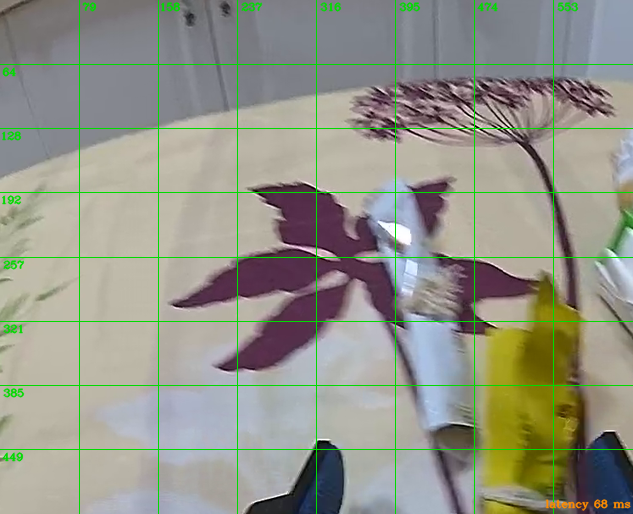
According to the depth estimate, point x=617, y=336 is 0.151 m from the camera.
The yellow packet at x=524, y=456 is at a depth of 0.109 m.
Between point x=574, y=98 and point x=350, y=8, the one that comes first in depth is point x=574, y=98.
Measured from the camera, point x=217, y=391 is 0.168 m away.
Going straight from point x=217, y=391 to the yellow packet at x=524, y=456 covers 0.101 m.
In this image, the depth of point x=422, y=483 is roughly 0.129 m.
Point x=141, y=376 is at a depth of 0.179 m.
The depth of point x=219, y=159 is 0.296 m.
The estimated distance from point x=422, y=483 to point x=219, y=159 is 0.221 m.
